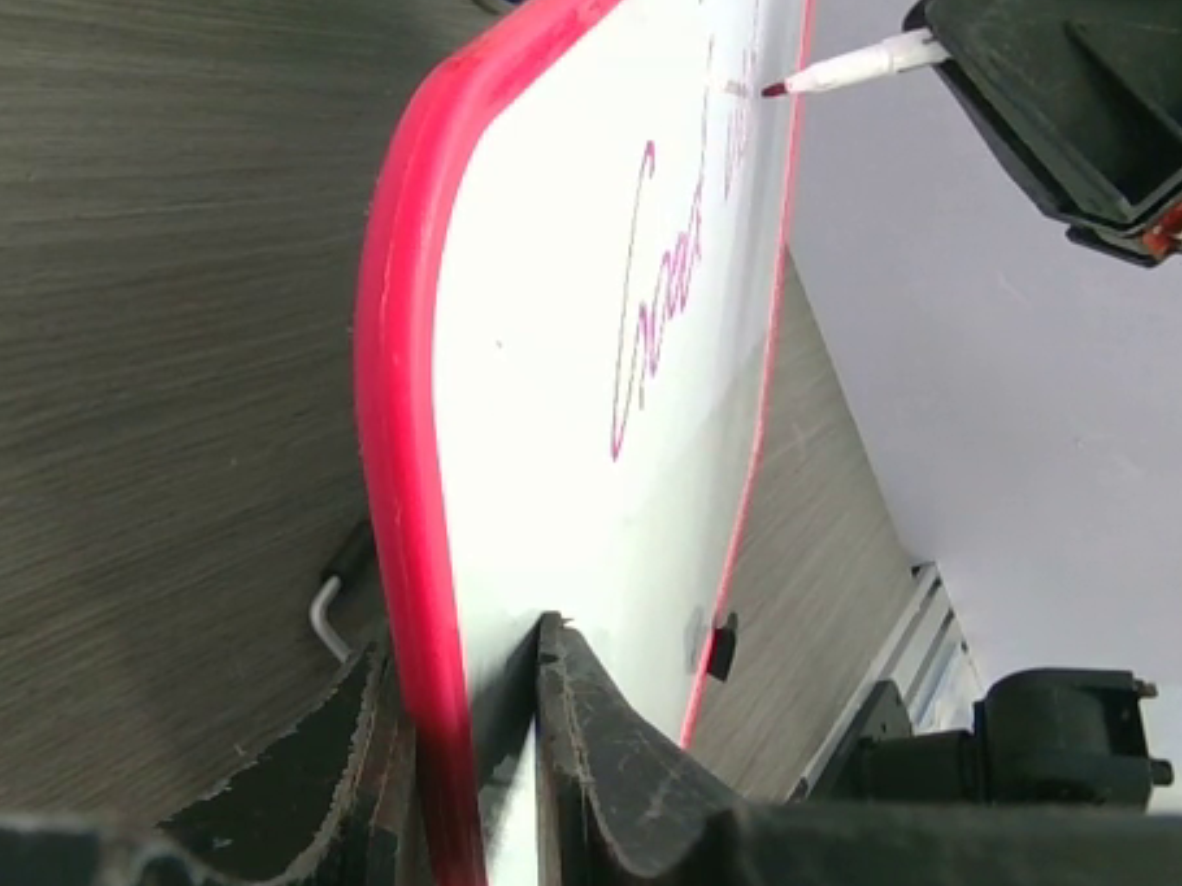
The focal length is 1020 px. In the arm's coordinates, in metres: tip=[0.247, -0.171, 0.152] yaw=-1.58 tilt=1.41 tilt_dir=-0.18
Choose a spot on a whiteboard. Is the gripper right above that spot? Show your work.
Whiteboard: pixel (572, 268)
Going straight down, the gripper lands at: (31, 784)
Gap right in the image: about -0.015 m (measured parallel to the ground, though from here the point appears right of the landing spot)
Gap up in the image: about 0.042 m
Image right, in the arm's axes = (cos(yaw), sin(yaw)) = (cos(-1.58), sin(-1.58)) = (-0.009, -1.000)
Image up, in the arm's axes = (-sin(yaw), cos(yaw)) = (1.000, -0.009)
Move = gap right * image right + gap up * image up = -0.015 * (-0.009, -1.000) + 0.042 * (1.000, -0.009) = (0.042, 0.015) m
New position = tip + move = (0.247, -0.171) + (0.042, 0.015) = (0.289, -0.156) m
Distance to move = sqrt(0.042^2 + 0.015^2) = 0.045 m
Lined up (within 0.02 m)? 0.045 >= 0.02, so no
